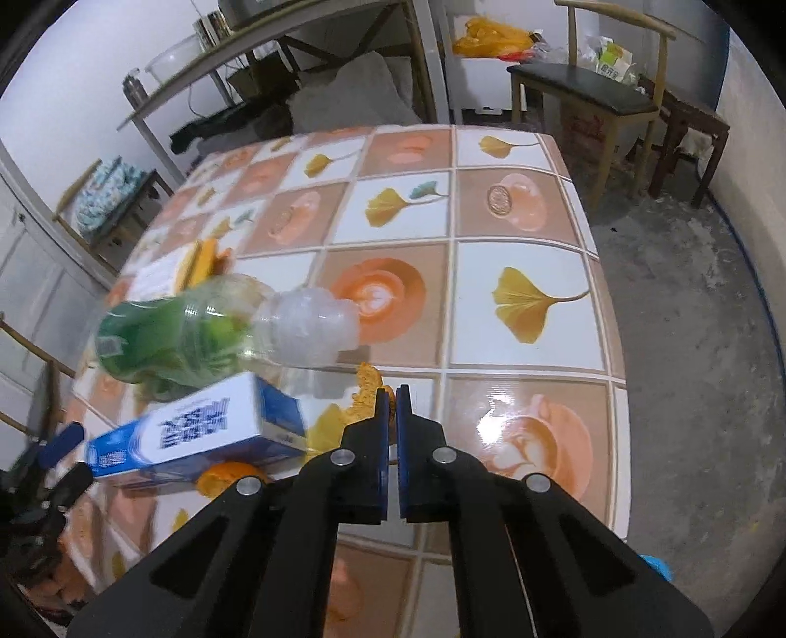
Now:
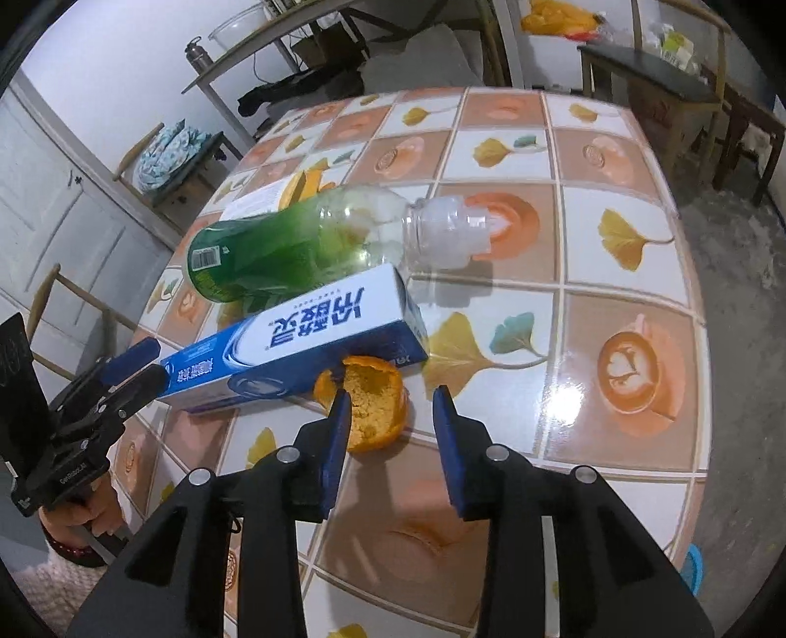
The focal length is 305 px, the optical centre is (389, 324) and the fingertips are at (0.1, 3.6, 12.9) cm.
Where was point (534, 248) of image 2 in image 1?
[416, 325]
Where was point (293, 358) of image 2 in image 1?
[180, 460]
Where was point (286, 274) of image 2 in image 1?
[174, 369]
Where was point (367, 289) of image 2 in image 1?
[232, 400]
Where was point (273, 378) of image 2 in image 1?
[173, 471]
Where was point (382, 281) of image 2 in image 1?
[243, 393]
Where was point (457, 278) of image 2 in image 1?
[333, 366]
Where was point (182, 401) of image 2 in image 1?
[113, 481]
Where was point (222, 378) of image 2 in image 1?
[132, 470]
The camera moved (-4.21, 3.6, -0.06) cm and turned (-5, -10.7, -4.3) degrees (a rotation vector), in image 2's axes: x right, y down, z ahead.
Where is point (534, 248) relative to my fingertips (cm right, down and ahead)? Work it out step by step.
Match in image 1: (416, 325)
Lens distortion: too large to triangulate
Estimated depth: about 17.0 cm
Right of the camera: about 9.0 cm
Down from the camera: about -4.7 cm
From the fingertips = (right, down, depth) - fingertips = (9.0, -4.7, 17.0) - (0.1, 3.6, 12.9) = (8.9, -8.3, 4.1) cm
Is that point where the fingertips would close? no
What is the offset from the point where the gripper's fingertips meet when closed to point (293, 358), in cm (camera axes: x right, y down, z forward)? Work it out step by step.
Match in image 1: (180, 460)
Lens distortion: too large to triangulate
Estimated depth: about 14.5 cm
Right of the camera: about -4.8 cm
Down from the camera: about 1.7 cm
From the fingertips = (right, down, depth) - fingertips = (-4.8, 1.7, 14.5) - (0.1, 3.6, 12.9) = (-4.9, -1.9, 1.6) cm
Is that point where the fingertips would close? no
